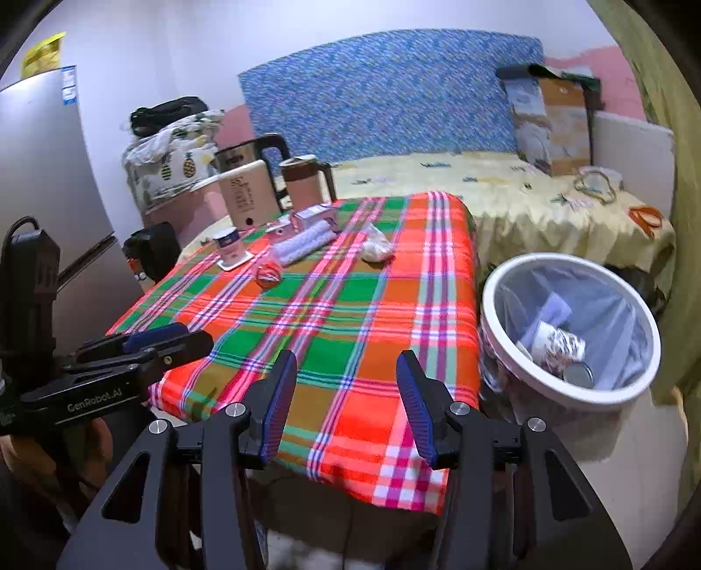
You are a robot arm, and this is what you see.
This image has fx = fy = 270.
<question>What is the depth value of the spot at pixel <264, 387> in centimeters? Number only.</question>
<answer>8.8</answer>
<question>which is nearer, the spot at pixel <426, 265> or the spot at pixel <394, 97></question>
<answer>spot at pixel <426, 265></answer>
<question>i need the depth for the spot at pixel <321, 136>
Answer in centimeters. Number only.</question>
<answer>147.2</answer>
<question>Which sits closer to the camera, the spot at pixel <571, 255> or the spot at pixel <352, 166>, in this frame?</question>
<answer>spot at pixel <571, 255></answer>
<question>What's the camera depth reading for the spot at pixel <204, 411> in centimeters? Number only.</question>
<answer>21.1</answer>
